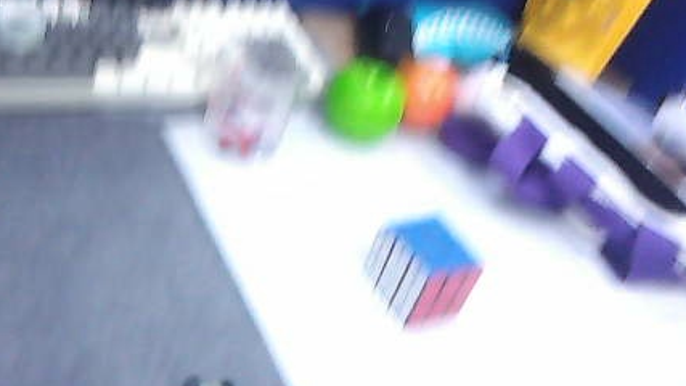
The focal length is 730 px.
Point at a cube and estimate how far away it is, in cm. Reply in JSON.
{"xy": [421, 272], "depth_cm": 50.6}
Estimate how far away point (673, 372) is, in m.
0.564
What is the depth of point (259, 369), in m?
0.442
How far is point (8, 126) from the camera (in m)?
0.576
